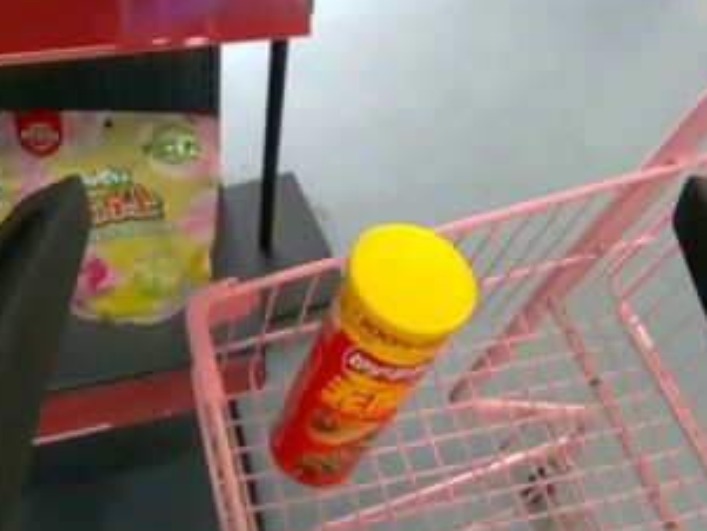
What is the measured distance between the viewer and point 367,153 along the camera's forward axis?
1601 mm

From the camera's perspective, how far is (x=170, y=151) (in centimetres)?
58.0

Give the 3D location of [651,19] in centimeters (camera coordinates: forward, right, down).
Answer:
(200.7, 77.0, -63.6)

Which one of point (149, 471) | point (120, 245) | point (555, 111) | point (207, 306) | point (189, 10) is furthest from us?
point (555, 111)

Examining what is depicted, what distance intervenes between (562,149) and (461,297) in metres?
1.364

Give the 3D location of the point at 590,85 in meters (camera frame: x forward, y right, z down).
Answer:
(1.815, 0.552, -0.420)

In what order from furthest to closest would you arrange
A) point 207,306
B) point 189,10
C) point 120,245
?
point 120,245 → point 207,306 → point 189,10

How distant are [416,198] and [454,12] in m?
0.612

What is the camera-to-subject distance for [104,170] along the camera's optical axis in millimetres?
583

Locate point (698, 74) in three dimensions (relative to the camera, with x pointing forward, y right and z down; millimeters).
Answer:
(1900, 839, -467)

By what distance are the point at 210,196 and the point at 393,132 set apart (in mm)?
1075

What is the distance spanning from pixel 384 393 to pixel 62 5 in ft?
0.853

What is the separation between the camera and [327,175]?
155.6 cm

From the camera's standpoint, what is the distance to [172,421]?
1021 mm

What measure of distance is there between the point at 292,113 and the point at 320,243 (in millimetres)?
415

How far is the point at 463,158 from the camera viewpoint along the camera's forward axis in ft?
5.343

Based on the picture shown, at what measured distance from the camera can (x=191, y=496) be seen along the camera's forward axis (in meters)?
0.980

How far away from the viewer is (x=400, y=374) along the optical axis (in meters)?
0.421

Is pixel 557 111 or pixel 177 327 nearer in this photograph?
pixel 177 327

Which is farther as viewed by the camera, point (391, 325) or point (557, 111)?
point (557, 111)

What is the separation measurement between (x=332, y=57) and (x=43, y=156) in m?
1.241

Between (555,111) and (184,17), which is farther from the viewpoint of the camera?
(555,111)

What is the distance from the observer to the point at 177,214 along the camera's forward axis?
0.610 meters
